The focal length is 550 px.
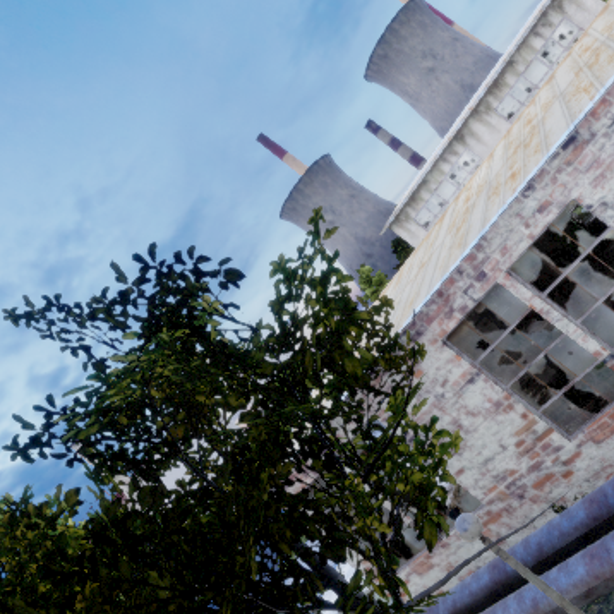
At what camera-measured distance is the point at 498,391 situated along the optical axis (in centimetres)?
1056

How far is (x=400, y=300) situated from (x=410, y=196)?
69.5ft

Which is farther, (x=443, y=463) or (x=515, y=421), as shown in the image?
(x=515, y=421)

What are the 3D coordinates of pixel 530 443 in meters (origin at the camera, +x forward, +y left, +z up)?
(10.74, -4.50, -2.70)

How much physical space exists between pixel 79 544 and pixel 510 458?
801cm

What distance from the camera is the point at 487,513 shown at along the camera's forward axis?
1199 centimetres

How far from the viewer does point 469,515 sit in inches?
250

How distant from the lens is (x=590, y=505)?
8244 mm

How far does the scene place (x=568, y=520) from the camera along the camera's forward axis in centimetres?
854

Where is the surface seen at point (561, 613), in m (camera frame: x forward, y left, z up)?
(7.87, -3.70, -4.38)

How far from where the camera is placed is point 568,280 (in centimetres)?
1787

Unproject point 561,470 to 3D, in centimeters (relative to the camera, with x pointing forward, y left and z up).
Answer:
(1071, -511, -324)

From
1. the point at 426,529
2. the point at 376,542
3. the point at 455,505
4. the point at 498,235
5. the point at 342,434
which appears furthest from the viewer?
the point at 455,505

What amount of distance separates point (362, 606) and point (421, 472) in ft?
5.84

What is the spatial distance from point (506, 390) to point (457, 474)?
246cm

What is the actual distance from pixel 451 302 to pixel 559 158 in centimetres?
324

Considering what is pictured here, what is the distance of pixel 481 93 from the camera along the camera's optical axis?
28.0m

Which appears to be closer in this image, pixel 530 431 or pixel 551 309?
pixel 551 309

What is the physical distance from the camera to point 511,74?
89.5 feet

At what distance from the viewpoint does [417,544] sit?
46.7ft

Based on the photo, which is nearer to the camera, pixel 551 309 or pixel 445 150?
pixel 551 309

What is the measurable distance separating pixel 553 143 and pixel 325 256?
19.4 feet

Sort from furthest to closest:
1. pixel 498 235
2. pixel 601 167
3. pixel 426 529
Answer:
pixel 498 235, pixel 601 167, pixel 426 529
